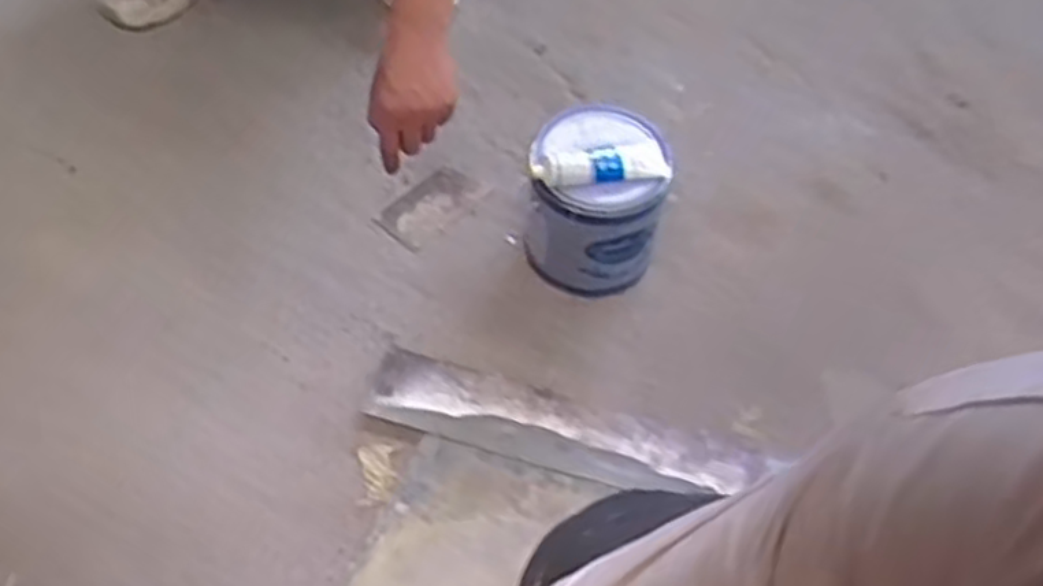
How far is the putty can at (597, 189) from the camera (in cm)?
108.4
